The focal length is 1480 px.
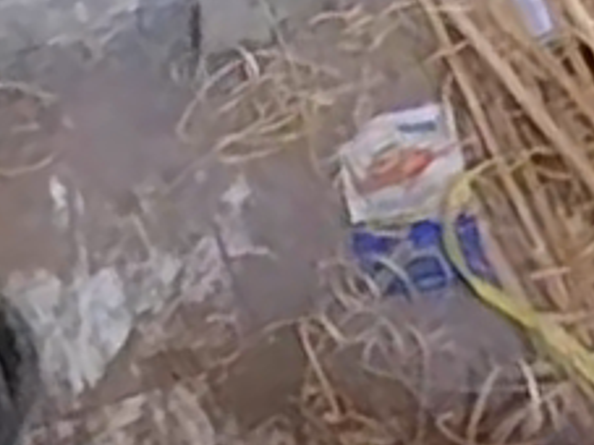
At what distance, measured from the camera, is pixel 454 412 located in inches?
39.94

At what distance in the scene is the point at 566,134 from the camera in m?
1.12

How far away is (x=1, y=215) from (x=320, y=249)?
0.792ft

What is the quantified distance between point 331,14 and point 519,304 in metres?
0.30

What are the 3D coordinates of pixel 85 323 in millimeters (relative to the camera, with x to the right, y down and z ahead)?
(-154, 73, 1071)

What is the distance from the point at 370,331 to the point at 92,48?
33.9 centimetres

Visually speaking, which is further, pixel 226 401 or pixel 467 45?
pixel 467 45

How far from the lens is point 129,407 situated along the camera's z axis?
103.6 cm

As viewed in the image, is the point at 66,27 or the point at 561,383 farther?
the point at 66,27

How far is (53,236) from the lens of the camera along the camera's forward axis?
1.10m

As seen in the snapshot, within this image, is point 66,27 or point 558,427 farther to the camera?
point 66,27

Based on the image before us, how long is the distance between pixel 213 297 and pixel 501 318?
209mm

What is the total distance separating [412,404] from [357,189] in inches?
7.20

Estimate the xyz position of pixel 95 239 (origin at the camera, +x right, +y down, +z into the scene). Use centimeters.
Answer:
(-15.1, 1.3, 110.6)

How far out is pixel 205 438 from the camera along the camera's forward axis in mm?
1024

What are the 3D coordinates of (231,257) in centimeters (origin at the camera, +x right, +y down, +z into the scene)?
(-4.9, 2.6, 110.8)

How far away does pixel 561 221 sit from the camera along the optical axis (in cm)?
109.5

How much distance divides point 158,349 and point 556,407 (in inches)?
11.11

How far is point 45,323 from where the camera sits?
42.22 inches

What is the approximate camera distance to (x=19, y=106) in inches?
45.71

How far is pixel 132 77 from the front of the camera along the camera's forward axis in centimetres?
119.3
